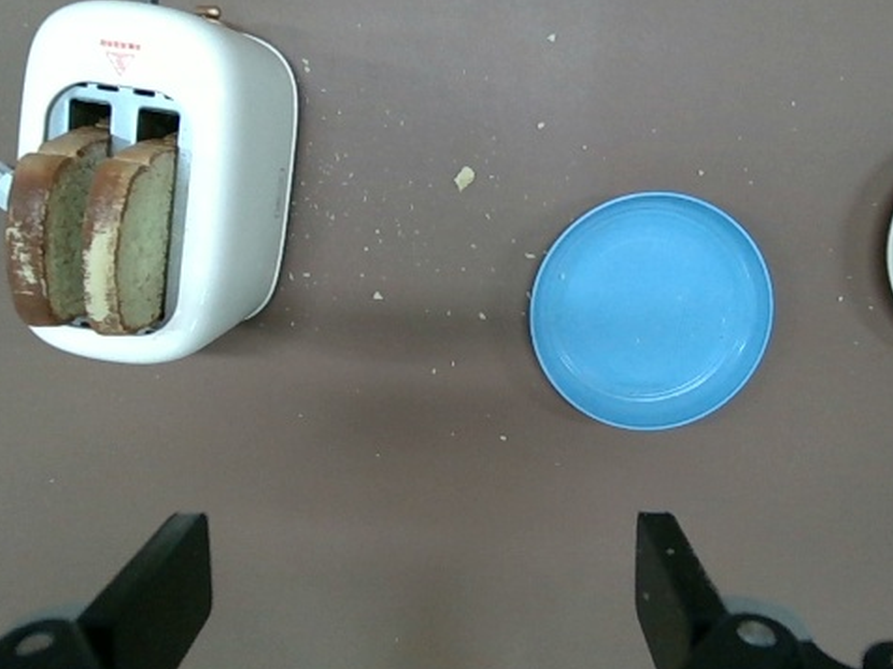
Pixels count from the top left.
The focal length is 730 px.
Prompt: If someone accidentally deleted half the image and the toaster survived, which half went, right or left?
Response: Right

Prompt: Turning the photo 90 degrees so its right edge becomes the bottom, would the toaster be below or above the gripper?
Response: Above

